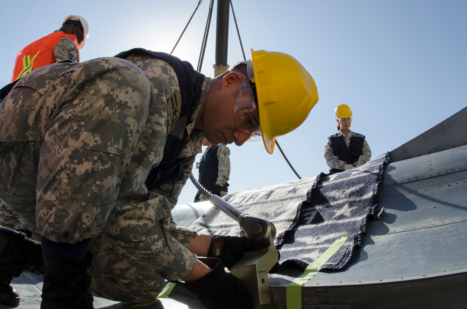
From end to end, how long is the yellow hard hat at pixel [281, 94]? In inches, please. 11.0 in
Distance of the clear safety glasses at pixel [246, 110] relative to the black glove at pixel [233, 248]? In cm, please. 40.0 cm
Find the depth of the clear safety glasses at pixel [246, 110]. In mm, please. 1179 mm
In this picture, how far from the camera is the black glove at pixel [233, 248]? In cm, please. 127.3 cm
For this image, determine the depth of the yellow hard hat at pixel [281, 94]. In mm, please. 1201 mm
